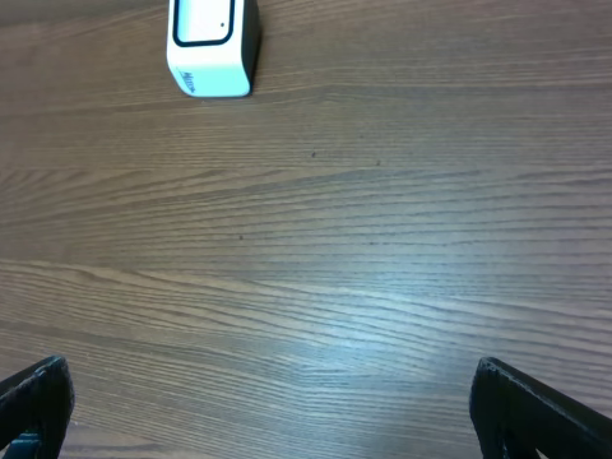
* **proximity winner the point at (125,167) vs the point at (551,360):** the point at (551,360)
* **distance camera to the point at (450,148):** 41 centimeters
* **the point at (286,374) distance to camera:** 38 centimeters
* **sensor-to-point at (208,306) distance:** 41 centimeters
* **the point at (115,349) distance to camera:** 42 centimeters
